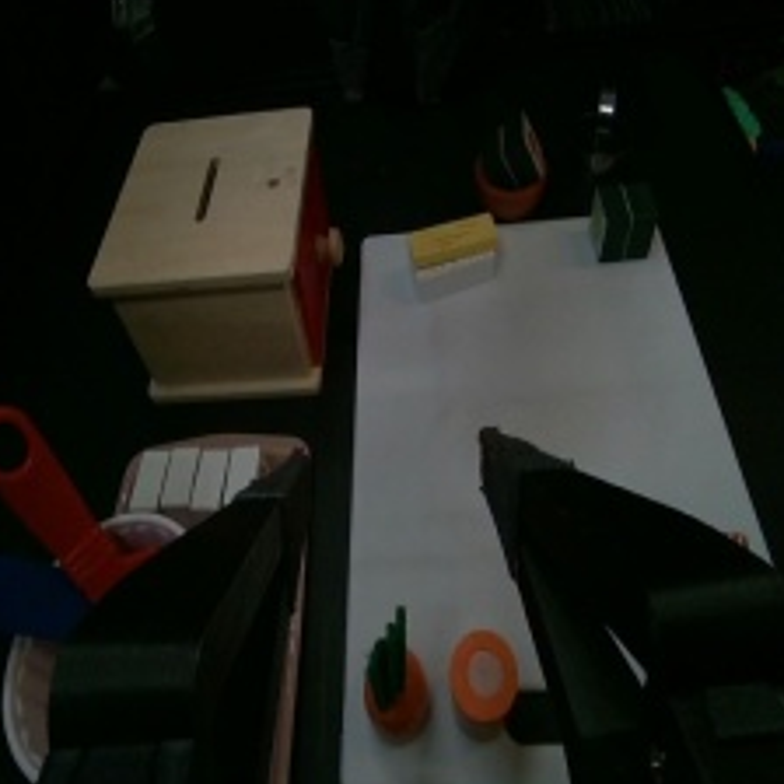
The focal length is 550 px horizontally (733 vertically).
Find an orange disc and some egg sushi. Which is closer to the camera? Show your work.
Orange disc: at (481, 673), depth ≈ 27.0 cm
Egg sushi: at (453, 250), depth ≈ 40.3 cm
Compare the depths: 27.0 < 40.3
Closer to the camera: orange disc
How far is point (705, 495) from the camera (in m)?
0.333
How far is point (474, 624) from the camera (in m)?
0.314
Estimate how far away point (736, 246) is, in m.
0.416
